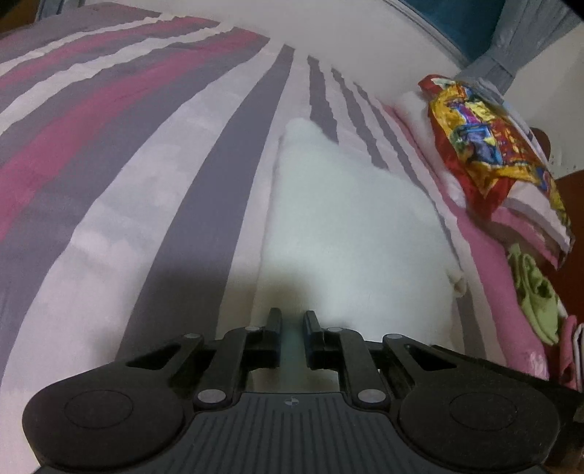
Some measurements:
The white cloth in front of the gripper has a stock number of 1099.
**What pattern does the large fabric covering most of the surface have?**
It has stripes in grey, white and pink.

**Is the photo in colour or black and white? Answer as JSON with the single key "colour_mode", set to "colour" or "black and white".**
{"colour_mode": "colour"}

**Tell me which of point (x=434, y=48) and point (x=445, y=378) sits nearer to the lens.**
point (x=445, y=378)

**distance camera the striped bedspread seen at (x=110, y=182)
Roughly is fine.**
15 cm

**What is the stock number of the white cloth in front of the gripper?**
1099

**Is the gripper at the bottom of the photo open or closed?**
Nearly closed

